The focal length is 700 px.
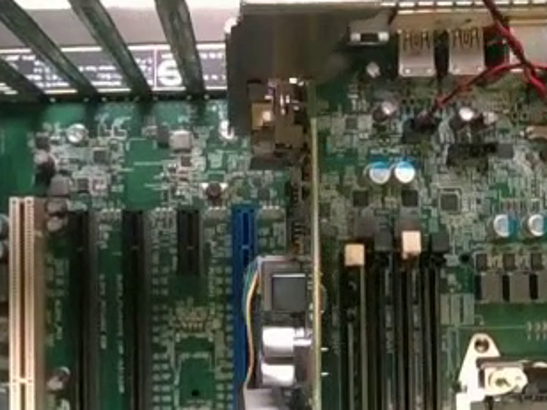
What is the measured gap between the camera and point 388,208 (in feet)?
0.887

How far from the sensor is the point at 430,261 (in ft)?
0.842

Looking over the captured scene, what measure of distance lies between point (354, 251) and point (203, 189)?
0.063 meters

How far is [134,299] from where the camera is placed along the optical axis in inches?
10.34

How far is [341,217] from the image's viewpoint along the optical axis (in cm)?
27.0

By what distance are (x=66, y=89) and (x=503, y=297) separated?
0.180 meters

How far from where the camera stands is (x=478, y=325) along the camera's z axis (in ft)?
0.881

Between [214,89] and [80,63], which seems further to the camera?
[214,89]

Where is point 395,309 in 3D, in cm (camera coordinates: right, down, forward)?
(4.5, 3.9, 26.5)

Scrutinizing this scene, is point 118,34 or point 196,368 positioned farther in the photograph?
point 196,368

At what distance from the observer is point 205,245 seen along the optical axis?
26.5 centimetres

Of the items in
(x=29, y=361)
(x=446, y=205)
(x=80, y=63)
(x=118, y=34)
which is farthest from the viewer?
(x=446, y=205)

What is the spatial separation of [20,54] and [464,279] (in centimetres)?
17.7

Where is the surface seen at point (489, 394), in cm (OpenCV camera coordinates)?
(7.9, 7.0, 26.3)

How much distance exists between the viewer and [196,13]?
18.1 centimetres

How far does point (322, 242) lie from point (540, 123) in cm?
9.5

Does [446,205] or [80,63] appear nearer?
[80,63]

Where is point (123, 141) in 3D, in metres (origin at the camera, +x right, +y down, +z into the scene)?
(-0.058, -0.025, 0.268)

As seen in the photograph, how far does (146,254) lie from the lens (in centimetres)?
26.4

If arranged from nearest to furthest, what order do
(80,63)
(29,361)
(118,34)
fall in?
(118,34) < (80,63) < (29,361)

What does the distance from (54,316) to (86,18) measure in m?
0.129

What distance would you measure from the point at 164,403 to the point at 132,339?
0.027 m

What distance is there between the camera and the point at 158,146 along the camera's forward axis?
0.268 metres
